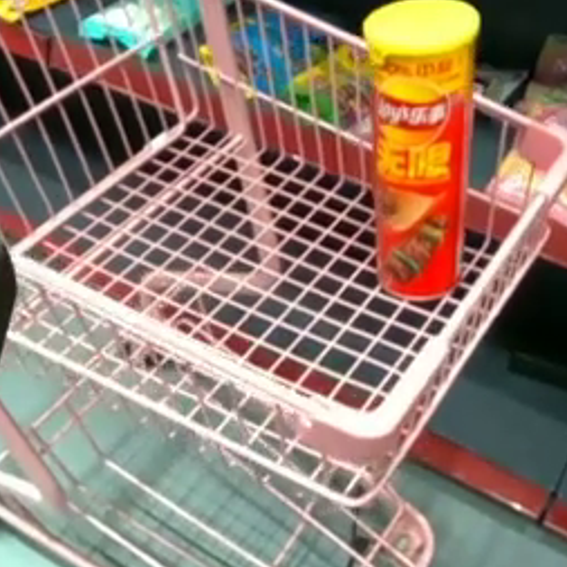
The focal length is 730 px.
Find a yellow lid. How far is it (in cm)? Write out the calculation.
Location: (424, 28)
Edges: (363, 29), (478, 24)
Apparent span = sqrt((478 - 363)^2 + (29 - 24)^2) = 115 px
True span ≈ 6.8 cm
Depth = focal length * true span / apparent span = 730 * 6.8 / 115 = 43.2 cm
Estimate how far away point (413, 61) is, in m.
0.437
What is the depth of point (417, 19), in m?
0.450
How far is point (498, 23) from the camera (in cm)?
96.4
